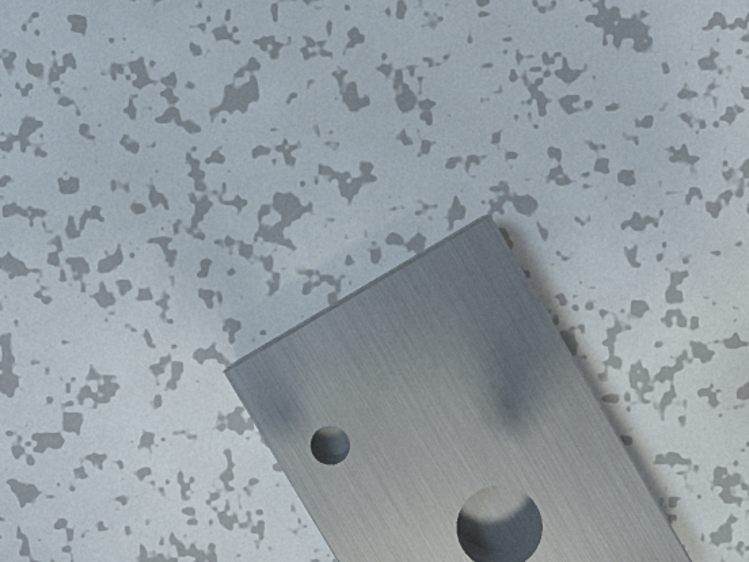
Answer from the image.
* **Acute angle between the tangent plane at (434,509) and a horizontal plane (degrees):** 0
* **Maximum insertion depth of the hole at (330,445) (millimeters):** 5
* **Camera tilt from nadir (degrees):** 5
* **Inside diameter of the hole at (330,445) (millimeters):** 7
